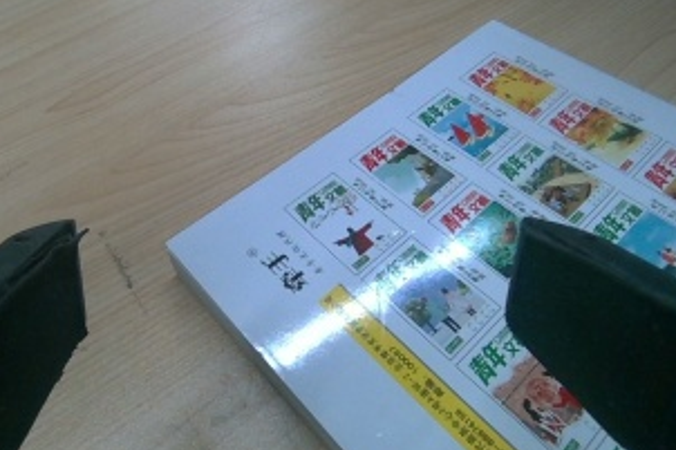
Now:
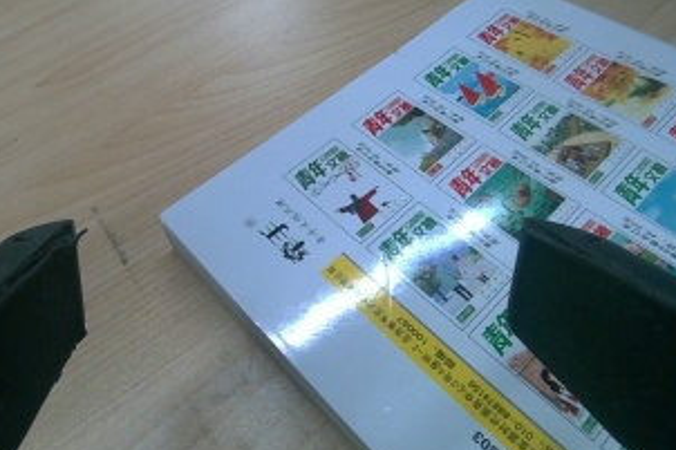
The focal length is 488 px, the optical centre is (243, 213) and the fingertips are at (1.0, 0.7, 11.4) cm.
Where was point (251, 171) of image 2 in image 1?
[254, 202]
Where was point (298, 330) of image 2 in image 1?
[296, 356]
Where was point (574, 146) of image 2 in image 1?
[557, 187]
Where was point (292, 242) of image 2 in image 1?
[291, 272]
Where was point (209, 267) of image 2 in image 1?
[212, 294]
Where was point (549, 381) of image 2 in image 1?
[530, 410]
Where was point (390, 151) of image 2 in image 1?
[385, 187]
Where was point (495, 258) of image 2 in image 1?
[482, 292]
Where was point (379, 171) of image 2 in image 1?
[374, 206]
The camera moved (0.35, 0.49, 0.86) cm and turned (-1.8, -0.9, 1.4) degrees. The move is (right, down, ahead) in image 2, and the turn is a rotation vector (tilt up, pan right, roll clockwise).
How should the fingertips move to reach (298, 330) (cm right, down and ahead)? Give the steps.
In image 1: (296, 356)
Lens distortion: small
With the camera's turn undone = (296, 356) rotated by (1.8, 0.9, -1.4) degrees = (307, 338)
Disparity in x = 307 - 298 = 9 px, too small to triangulate
Estimated depth: about 13.3 cm
Right of the camera = (x - centre x) * depth / focal length = (298 - 243) * 13.3 / 488 = 1.5 cm
Down from the camera = (y - centre y) * depth / focal length = (330 - 213) * 13.3 / 488 = 3.2 cm
Offset = (right, down, depth) - fingertips = (1.5, 3.2, 13.3) - (1.0, 0.7, 11.4) = (0.5, 2.5, 1.9) cm
Would the fingertips close on that exact spot? no
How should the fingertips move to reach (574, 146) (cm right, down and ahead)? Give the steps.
In image 1: (557, 187)
Lens distortion: small
With the camera's turn undone = (557, 187) rotated by (1.8, 0.9, -1.4) degrees = (568, 163)
Disparity in y = 163 - 146 = 17 px
Pixels from centre = 163 - 213 = -50 px
Depth = (focal length * move down - pixels from centre * move ahead) / disparity = (488 * 0.49 - (-50) * 0.86) / 17 = (239.12 - (-43)) / 17 = 282.12 / 17 = 16.6 cm
Right of the camera = (x - centre x) * depth / focal length = (574 - 243) * 16.6 / 488 = 11.3 cm
Down from the camera = (y - centre y) * depth / focal length = (146 - 213) * 16.6 / 488 = -2.3 cm
Offset = (right, down, depth) - fingertips = (11.3, -2.3, 16.6) - (1.0, 0.7, 11.4) = (10.3, -3.0, 5.2) cm
Would the fingertips close on that exact spot? no
